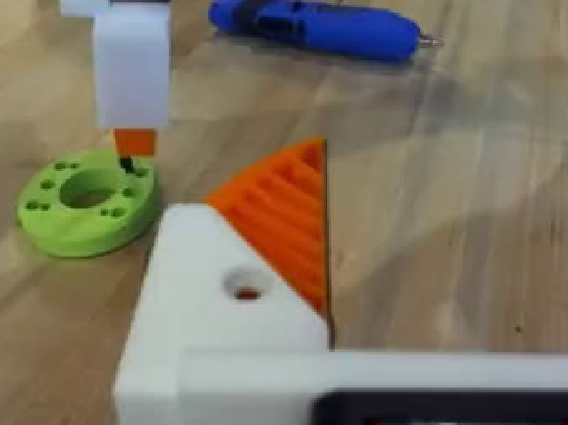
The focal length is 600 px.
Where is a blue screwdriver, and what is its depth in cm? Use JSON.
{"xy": [362, 32], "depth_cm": 53.7}
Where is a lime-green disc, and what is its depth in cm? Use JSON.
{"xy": [88, 206], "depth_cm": 40.9}
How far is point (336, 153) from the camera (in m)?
0.456
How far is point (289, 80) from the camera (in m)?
0.538
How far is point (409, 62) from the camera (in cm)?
56.4
